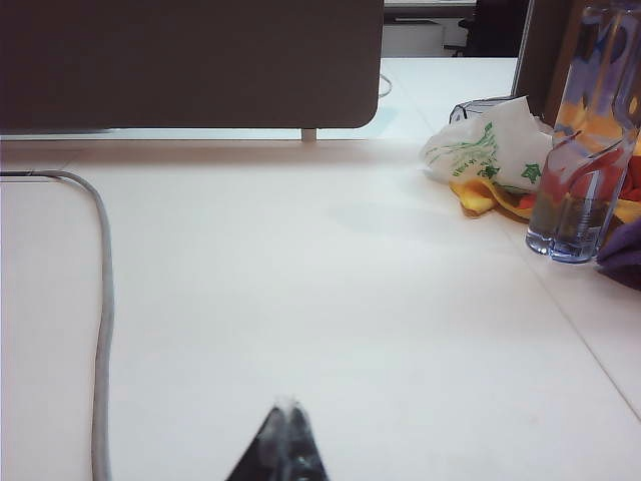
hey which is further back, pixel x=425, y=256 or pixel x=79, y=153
pixel x=79, y=153
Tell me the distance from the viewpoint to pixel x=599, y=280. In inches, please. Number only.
15.5
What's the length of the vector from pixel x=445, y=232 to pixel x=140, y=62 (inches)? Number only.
18.4
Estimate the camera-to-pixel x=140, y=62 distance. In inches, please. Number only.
24.5
